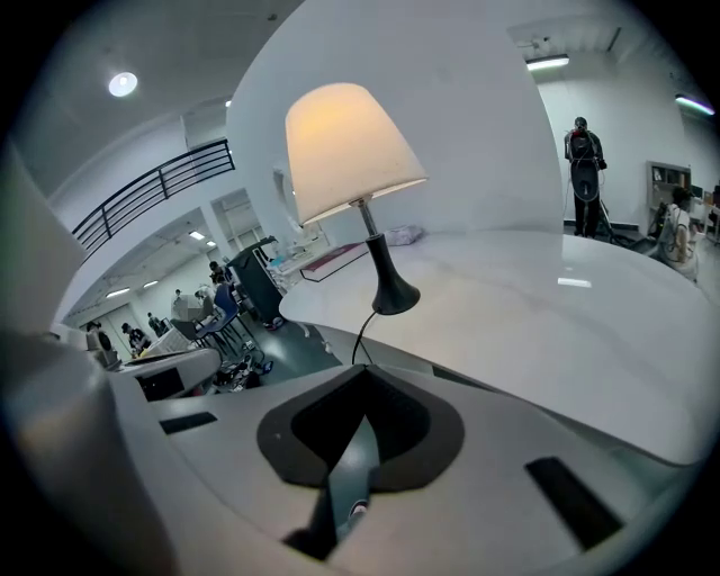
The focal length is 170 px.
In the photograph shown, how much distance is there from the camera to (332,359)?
4.187 ft

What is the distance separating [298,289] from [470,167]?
0.74 m

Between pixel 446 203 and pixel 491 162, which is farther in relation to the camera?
pixel 446 203

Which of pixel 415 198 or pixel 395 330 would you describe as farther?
pixel 415 198

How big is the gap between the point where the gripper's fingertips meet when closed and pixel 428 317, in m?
0.19

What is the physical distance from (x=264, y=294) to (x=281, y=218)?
0.95 metres

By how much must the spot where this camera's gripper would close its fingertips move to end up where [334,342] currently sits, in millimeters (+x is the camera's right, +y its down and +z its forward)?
(-94, 145, 434)

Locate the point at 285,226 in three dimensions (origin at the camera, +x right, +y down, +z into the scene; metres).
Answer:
(-0.911, -0.638, 1.782)

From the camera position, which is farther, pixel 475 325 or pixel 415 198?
pixel 415 198

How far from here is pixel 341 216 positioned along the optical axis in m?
1.03

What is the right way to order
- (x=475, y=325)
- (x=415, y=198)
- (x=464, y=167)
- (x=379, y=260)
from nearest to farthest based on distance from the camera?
(x=475, y=325), (x=379, y=260), (x=464, y=167), (x=415, y=198)

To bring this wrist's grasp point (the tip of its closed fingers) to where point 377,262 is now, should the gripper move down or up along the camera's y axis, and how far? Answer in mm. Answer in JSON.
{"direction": "up", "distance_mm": 89}

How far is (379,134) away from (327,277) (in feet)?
1.72

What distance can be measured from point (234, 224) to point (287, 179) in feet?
11.87

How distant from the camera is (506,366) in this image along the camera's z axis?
0.462 feet

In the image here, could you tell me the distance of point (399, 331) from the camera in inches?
10.12

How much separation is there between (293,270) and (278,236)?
1.40m

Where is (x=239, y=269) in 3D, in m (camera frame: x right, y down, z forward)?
(-1.518, -0.159, 1.773)

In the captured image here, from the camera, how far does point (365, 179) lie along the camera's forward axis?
179 mm

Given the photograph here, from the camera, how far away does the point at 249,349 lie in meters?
1.70

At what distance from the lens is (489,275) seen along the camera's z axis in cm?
29.5

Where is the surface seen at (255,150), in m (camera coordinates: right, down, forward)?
(-1.233, -1.496, 1.433)

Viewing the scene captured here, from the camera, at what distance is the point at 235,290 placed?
7.844 ft

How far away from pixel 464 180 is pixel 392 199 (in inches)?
12.68

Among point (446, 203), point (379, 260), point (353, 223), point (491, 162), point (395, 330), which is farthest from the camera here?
point (353, 223)

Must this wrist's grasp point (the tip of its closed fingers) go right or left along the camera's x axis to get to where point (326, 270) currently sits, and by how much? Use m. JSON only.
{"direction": "left", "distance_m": 0.142}

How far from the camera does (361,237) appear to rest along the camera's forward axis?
1.01m
